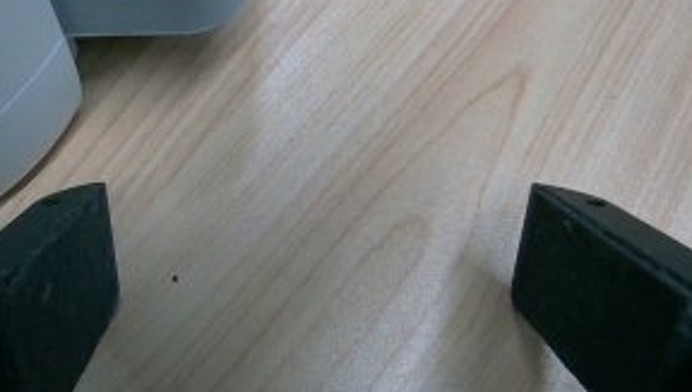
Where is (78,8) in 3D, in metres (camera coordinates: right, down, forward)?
(-0.050, -0.035, 0.094)

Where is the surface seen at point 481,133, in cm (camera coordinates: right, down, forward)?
(3.0, -1.4, 12.5)

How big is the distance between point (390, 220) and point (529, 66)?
0.057 meters

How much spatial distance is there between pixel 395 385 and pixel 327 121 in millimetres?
59

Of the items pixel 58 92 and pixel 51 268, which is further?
pixel 58 92

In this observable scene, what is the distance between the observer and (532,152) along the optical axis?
4.87 inches

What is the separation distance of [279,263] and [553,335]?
5.0 cm

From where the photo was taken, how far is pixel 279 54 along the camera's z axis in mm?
129

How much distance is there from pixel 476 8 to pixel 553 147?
44 millimetres

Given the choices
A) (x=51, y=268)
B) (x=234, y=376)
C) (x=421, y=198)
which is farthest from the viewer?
(x=421, y=198)

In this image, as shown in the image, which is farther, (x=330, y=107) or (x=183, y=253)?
(x=330, y=107)

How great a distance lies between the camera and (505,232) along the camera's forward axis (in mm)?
114

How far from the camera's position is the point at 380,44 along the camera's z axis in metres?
0.134

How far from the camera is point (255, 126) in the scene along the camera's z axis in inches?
4.67

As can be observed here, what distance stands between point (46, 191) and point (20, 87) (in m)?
0.026

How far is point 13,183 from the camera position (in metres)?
0.099

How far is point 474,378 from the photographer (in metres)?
0.098

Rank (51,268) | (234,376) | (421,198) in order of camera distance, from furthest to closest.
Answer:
(421,198) > (234,376) > (51,268)

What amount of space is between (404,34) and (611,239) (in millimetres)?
80

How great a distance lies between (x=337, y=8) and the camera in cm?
13.8

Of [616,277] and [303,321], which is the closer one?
[616,277]

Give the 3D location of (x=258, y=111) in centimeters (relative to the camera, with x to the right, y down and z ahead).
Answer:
(-2.0, -1.9, 12.0)

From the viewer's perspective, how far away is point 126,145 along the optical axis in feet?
0.368
